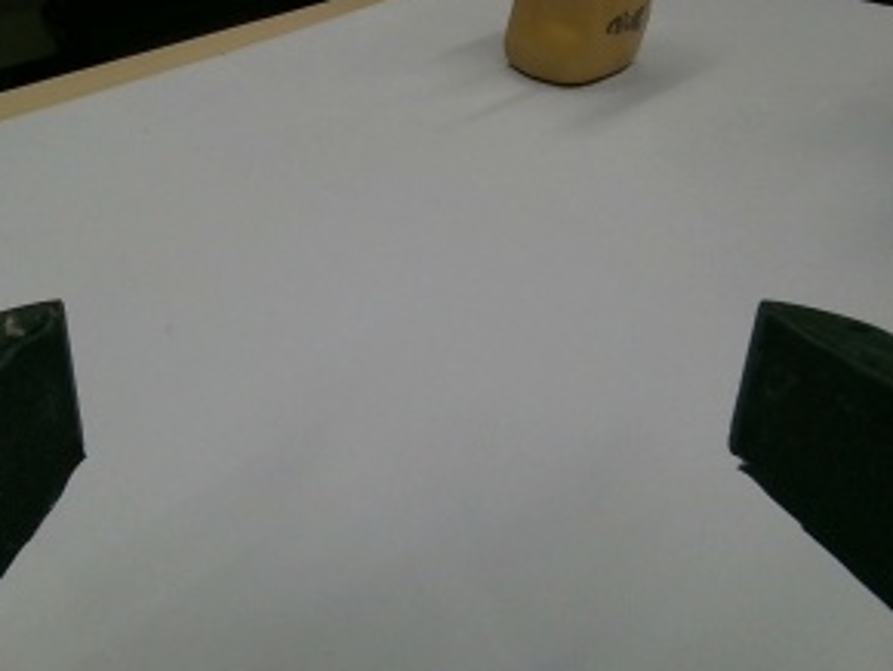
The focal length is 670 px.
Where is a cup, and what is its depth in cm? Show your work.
Pixel: (580, 13)
Edge pixels: (515, 1), (645, 26)
Apparent size = √((645 - 515)² + (26 - 1)²) = 132 px
True size ≈ 7.5 cm
Depth = focal length × true size / apparent size = 670 × 7.5 / 132 = 38.1 cm
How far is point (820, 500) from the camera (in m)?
0.081
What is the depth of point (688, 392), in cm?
21.4
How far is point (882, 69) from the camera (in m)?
0.395
